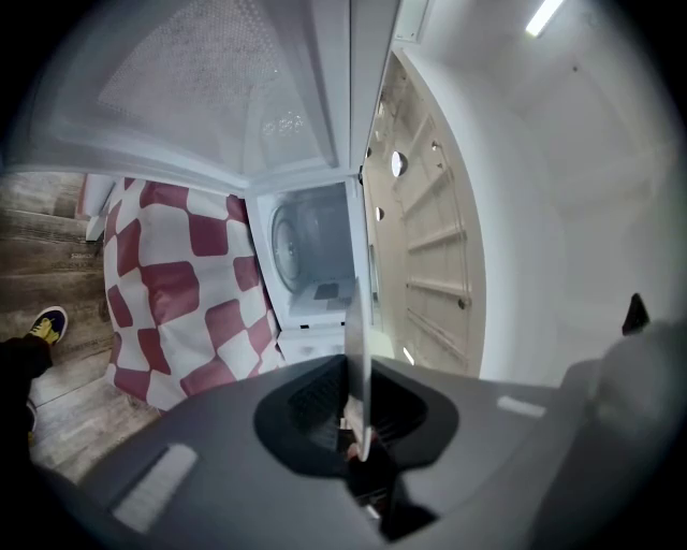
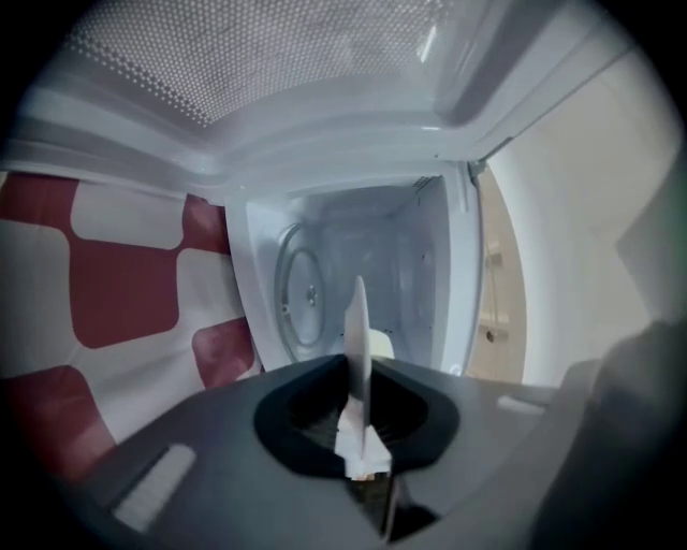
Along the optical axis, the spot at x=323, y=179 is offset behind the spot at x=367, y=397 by 4 cm.
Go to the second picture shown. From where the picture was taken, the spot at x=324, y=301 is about 36 cm away.
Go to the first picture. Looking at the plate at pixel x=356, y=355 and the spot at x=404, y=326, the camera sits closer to the plate at pixel x=356, y=355.
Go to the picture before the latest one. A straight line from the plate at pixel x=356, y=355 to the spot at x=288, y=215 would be 46 cm long.
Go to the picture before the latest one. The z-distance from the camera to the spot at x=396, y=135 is 389 cm.
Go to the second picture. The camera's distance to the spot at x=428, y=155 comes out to 10 cm.
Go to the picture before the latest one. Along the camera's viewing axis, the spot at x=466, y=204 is 130 cm out.
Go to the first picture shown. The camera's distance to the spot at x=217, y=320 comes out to 22 cm.
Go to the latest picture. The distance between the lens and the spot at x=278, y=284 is 19 cm.
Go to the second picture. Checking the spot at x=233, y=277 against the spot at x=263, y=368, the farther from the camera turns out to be the spot at x=263, y=368.
